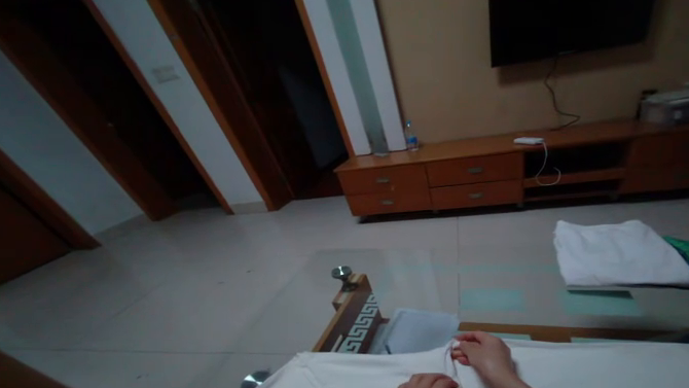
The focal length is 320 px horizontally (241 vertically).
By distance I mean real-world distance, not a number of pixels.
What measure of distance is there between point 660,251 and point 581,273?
0.14 m

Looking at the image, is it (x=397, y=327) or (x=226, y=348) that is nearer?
(x=397, y=327)

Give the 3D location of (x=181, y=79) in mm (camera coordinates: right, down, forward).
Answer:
(-1000, -930, 2500)

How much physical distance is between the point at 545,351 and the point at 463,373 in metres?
0.13

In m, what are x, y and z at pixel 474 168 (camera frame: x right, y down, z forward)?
(0.680, -0.178, 1.642)

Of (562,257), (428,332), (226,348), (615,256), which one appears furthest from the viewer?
(226,348)

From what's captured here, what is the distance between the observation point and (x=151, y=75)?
2558 mm

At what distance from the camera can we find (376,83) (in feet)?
6.60

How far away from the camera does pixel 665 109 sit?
1.44 meters

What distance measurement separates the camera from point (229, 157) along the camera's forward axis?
9.238 ft

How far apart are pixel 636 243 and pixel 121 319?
2.27 m

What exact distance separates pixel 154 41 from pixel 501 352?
275.5cm

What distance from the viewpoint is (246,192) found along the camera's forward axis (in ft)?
9.56

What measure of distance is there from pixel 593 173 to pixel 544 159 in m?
0.30

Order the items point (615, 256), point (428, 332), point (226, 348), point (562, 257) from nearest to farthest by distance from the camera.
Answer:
1. point (615, 256)
2. point (562, 257)
3. point (428, 332)
4. point (226, 348)

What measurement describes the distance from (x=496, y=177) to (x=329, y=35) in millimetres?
1311

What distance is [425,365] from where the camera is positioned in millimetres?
413

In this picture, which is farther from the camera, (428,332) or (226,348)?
(226,348)

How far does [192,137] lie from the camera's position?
9.321ft

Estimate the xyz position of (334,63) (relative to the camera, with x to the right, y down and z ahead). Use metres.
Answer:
(-0.024, -0.940, 2.058)

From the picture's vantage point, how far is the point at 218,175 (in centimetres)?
297.3

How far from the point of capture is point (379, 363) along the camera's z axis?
442 millimetres
